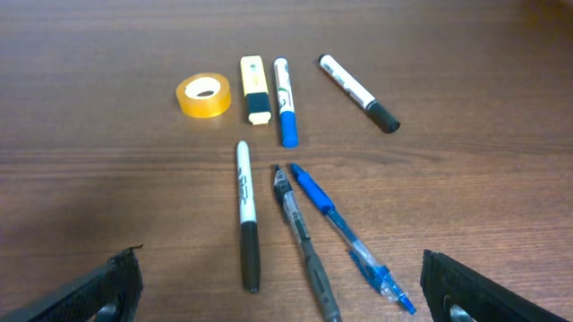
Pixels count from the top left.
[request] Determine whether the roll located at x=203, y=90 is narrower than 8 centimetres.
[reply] Yes.
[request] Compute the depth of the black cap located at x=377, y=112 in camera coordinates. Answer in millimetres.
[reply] 298 millimetres.
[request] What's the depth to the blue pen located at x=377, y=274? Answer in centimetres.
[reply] 19.7 centimetres.
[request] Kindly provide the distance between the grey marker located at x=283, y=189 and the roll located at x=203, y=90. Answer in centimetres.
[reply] 14.6 centimetres.
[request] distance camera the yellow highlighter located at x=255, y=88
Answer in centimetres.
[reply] 31.0 centimetres.
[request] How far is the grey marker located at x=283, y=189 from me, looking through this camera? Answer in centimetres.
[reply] 23.9 centimetres.
